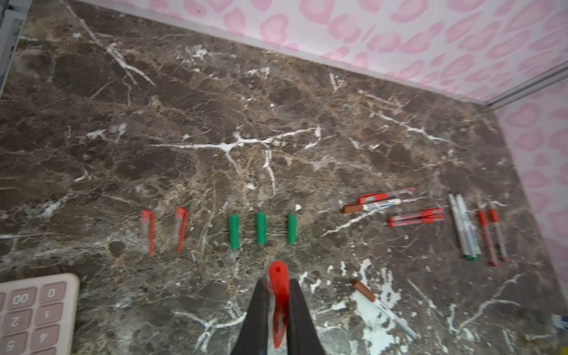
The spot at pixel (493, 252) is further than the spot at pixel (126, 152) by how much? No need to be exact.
Approximately 185 mm.
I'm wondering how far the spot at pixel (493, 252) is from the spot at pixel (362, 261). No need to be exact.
approx 359 mm
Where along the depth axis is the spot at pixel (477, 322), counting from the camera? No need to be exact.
It's roughly 386 mm from the lens.
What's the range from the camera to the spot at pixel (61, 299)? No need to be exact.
It's roughly 193 mm from the lens.
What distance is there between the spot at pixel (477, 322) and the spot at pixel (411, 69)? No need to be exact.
Roughly 541 mm in a straight line.
